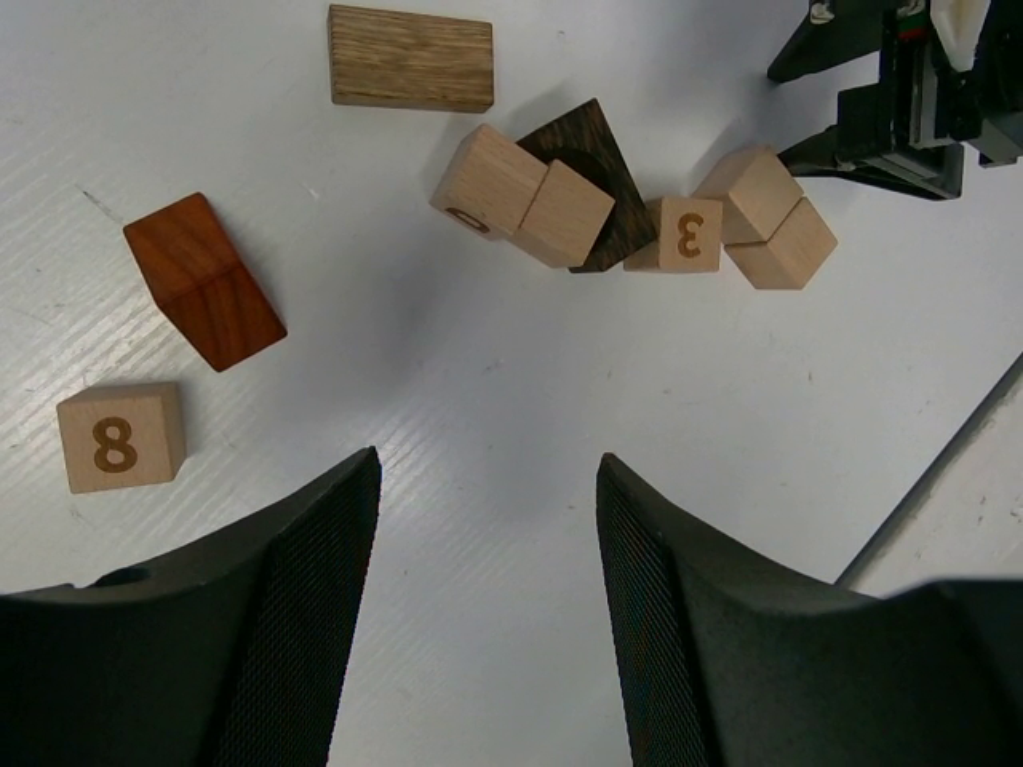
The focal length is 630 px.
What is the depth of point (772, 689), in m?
0.054
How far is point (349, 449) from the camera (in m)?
0.252
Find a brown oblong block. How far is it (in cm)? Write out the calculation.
Pixel: (411, 58)
Endpoints: (330, 54), (492, 65)
Apparent span = √((492 − 330)² + (65 − 54)²) = 162 px
True span ≈ 5.9 cm
Depth = focal length × true span / apparent span = 630 × 5.9 / 162 = 22.9 cm
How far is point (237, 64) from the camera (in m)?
0.218
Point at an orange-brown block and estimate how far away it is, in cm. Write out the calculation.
Pixel: (205, 282)
Endpoints: (157, 212), (245, 356)
Apparent span = √((245 − 157)² + (356 − 212)²) = 169 px
True span ≈ 5.7 cm
Depth = focal length × true span / apparent span = 630 × 5.7 / 169 = 21.2 cm
